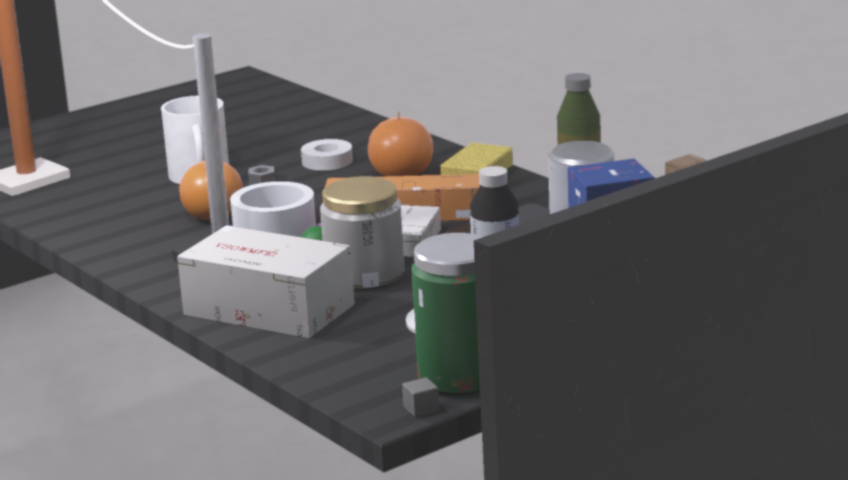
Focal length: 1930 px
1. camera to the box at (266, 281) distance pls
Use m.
1.99 m
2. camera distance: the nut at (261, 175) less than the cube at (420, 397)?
no
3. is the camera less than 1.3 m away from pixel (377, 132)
no
